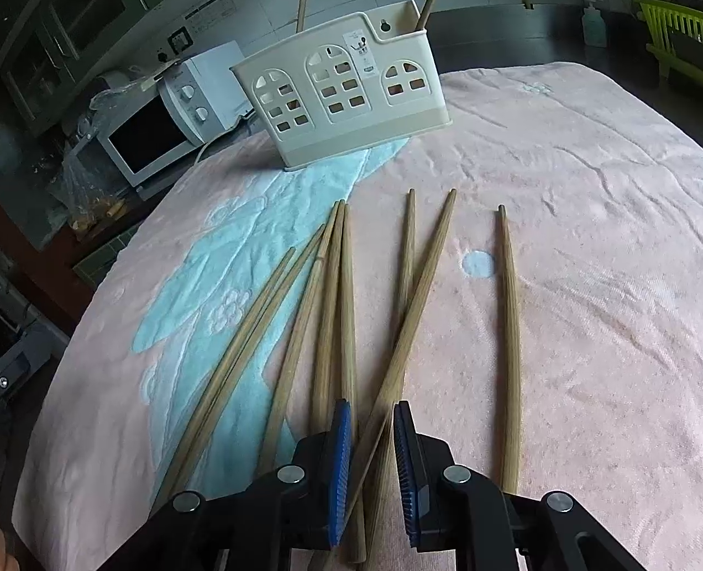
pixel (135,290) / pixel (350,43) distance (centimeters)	34
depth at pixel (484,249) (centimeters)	18
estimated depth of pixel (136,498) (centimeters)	15
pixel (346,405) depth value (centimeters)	12
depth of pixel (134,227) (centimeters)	82
